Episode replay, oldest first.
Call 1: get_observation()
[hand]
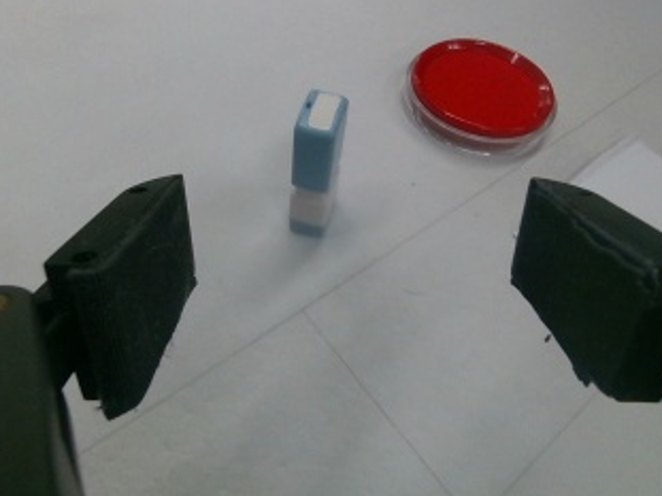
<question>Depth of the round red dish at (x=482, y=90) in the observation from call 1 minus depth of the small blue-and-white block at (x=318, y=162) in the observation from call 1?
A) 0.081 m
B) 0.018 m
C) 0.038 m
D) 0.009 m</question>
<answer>A</answer>
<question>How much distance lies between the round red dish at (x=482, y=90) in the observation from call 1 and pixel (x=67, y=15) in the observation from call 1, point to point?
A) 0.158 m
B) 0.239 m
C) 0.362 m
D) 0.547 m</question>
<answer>B</answer>
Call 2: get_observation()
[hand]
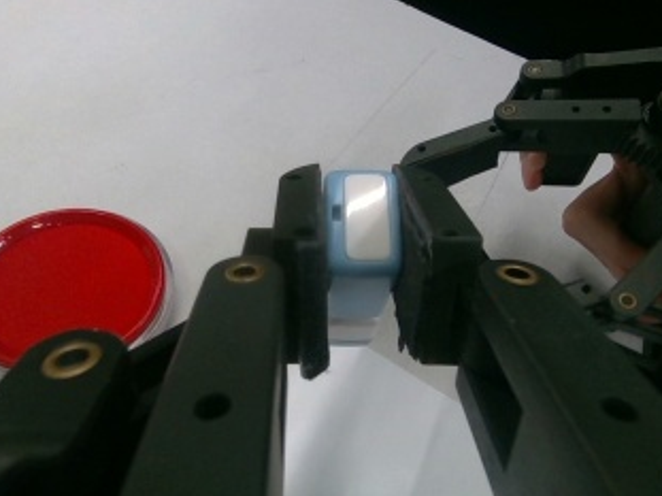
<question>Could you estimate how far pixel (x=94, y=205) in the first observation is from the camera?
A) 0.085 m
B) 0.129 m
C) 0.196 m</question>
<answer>C</answer>
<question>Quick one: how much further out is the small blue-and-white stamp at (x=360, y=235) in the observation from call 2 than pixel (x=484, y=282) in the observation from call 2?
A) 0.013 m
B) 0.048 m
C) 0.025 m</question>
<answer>C</answer>
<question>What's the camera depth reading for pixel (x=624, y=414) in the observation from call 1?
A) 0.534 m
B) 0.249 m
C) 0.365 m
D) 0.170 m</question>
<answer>D</answer>
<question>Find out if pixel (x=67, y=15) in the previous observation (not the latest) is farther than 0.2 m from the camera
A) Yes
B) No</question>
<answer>A</answer>
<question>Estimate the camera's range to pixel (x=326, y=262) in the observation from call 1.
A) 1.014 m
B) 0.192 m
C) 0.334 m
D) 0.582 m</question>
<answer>B</answer>
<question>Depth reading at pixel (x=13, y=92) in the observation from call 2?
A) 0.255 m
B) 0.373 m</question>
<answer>A</answer>
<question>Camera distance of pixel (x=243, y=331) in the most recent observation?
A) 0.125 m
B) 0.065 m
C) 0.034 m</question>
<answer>B</answer>
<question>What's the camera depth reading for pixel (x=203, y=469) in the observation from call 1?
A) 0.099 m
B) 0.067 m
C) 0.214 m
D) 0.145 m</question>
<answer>D</answer>
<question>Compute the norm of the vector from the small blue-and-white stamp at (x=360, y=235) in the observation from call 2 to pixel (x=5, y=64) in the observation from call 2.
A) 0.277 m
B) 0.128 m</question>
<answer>A</answer>
